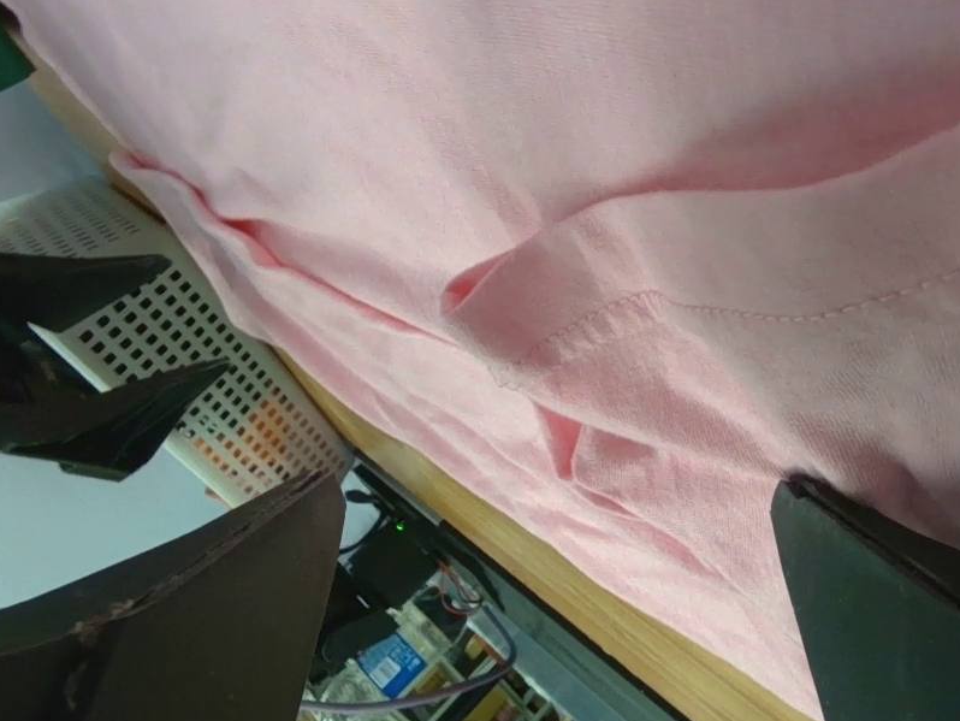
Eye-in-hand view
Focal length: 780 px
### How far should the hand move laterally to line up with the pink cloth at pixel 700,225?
right by 0.02 metres

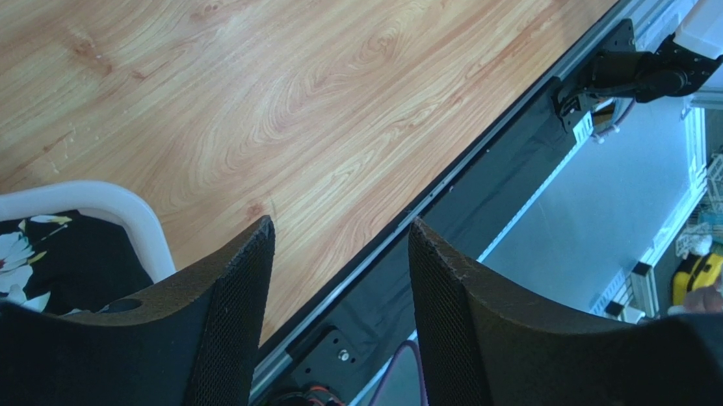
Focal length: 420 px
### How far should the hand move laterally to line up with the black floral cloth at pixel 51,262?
left by 0.12 metres

